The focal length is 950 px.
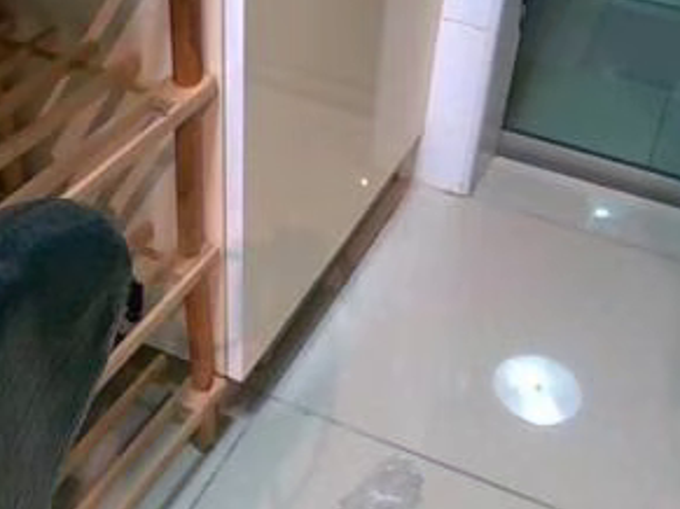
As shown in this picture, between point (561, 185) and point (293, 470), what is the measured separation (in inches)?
24.95

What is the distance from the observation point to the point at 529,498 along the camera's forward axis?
0.98 metres

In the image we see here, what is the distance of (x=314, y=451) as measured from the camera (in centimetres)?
100.5

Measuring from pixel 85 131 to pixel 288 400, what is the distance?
1.435 ft

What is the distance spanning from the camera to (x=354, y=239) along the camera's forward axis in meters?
1.25

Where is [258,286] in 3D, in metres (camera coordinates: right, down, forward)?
(-0.080, 0.029, 0.928)

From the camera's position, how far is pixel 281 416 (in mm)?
1035

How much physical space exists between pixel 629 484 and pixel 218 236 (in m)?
0.49

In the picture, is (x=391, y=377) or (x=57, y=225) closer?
(x=57, y=225)

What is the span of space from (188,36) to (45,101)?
12.2 cm

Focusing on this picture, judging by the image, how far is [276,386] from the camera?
106.6cm

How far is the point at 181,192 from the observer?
2.651 feet

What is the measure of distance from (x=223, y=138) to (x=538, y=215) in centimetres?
65.8

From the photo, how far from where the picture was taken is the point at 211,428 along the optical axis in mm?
982

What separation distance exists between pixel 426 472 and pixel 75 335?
0.93 meters

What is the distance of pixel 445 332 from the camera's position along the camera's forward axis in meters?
1.14

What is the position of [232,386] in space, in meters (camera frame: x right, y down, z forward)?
(-0.117, 0.141, 1.045)

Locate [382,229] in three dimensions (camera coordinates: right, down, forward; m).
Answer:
(0.056, -0.035, 1.292)

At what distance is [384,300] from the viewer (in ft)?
3.88
